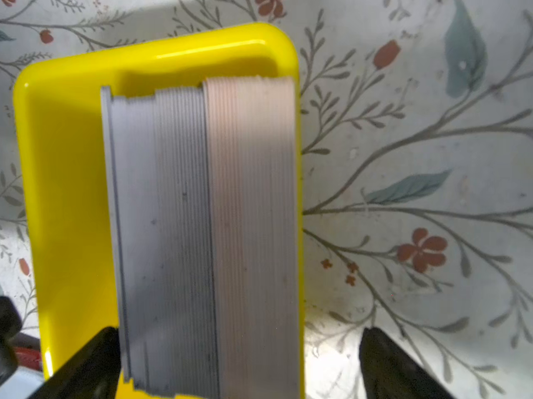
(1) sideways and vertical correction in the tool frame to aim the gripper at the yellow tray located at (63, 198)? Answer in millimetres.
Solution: 64 mm left, 37 mm up
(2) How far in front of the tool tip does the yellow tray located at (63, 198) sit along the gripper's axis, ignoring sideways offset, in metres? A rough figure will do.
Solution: 0.03 m
